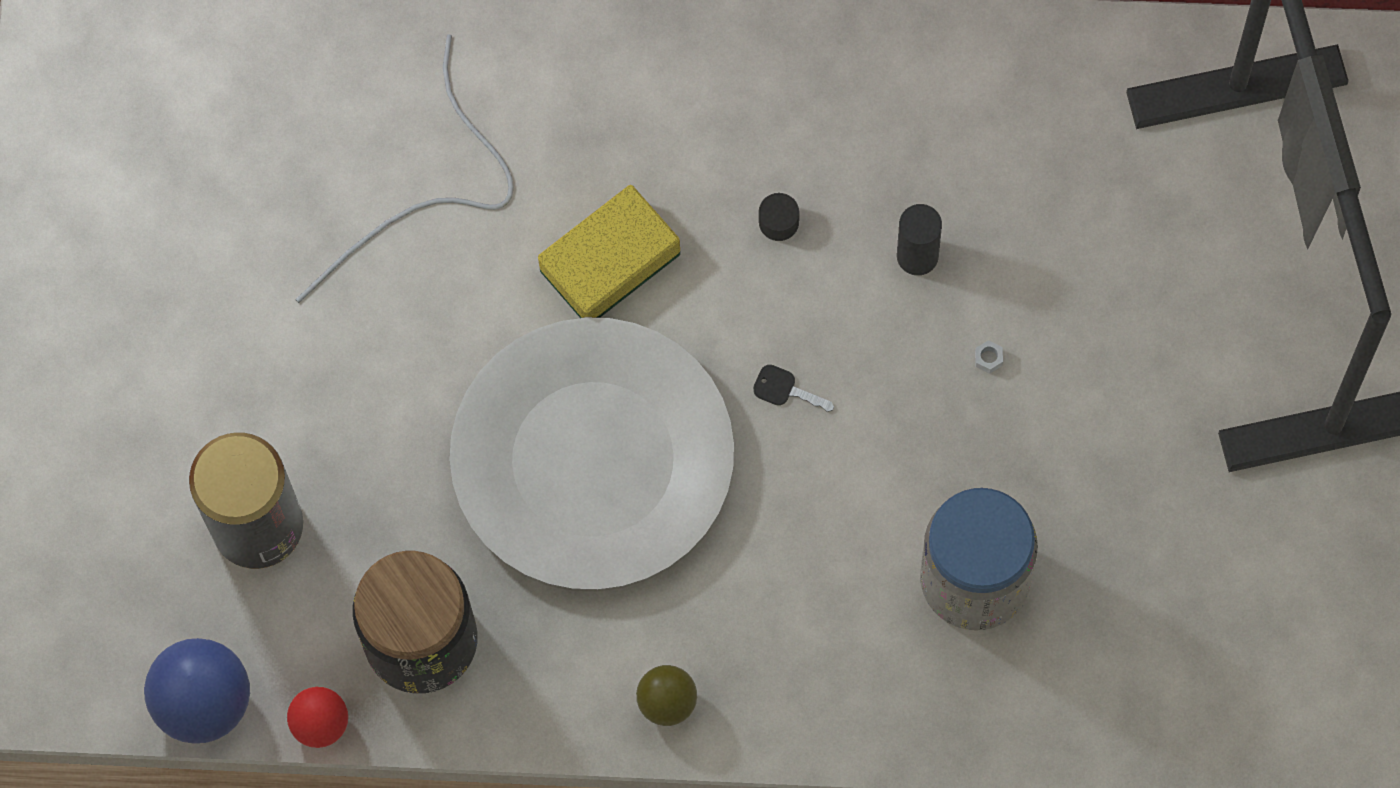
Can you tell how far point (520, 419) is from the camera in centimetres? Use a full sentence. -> The range from the camera to point (520, 419) is 291 centimeters.
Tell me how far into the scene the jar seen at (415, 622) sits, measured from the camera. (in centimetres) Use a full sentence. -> Looking through the camera, the jar seen at (415, 622) is about 276 centimeters away.
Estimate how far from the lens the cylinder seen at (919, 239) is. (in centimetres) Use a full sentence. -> Along the camera's viewing axis, the cylinder seen at (919, 239) is 288 centimeters out.
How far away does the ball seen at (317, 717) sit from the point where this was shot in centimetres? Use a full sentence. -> The camera is separated from the ball seen at (317, 717) by 281 centimeters.
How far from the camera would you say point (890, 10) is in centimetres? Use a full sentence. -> The camera is separated from point (890, 10) by 301 centimeters.
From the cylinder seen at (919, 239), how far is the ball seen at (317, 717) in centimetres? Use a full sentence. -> Measured in 3D, the distance from the cylinder seen at (919, 239) to the ball seen at (317, 717) is 54 centimeters.
